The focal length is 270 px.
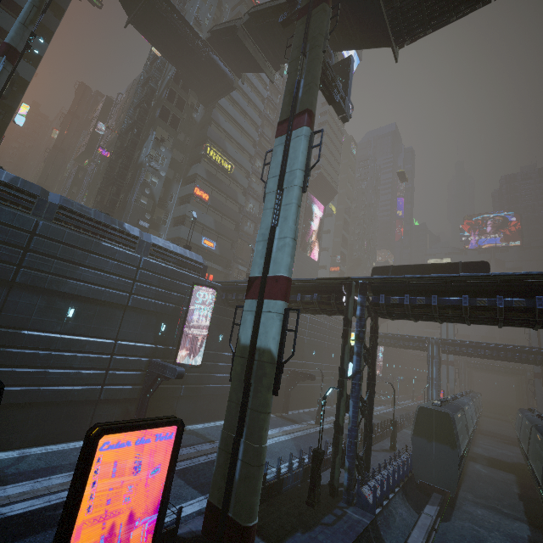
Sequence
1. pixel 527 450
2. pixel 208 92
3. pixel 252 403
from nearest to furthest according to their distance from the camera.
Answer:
pixel 252 403 < pixel 527 450 < pixel 208 92

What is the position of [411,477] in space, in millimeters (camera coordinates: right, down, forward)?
(10077, 14766, 19484)

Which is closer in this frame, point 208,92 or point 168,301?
point 168,301

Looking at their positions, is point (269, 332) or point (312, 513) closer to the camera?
point (269, 332)

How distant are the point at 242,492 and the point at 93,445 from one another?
6303mm

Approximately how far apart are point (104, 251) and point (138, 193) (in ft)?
51.9

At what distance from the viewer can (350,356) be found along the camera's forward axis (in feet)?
57.2

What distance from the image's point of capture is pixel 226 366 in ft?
83.4

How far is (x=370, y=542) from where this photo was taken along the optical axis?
1219cm

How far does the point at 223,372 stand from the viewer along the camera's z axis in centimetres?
2512

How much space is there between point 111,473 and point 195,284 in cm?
1275

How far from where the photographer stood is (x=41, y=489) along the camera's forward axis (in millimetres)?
11391

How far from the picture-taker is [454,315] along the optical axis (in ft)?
46.5

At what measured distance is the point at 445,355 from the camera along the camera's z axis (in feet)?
188

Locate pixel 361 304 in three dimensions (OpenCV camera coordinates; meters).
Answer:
(5.53, 2.02, 16.78)

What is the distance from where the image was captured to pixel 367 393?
16.8 m

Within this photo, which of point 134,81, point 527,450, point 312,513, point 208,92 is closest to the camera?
point 312,513

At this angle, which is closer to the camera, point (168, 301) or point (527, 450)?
point (168, 301)

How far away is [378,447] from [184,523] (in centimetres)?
2005

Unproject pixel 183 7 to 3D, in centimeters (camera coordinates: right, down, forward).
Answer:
(-1242, -3739, 3841)

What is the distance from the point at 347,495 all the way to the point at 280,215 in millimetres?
14809

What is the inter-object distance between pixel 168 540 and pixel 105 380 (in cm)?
1114

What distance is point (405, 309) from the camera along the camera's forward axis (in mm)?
15430
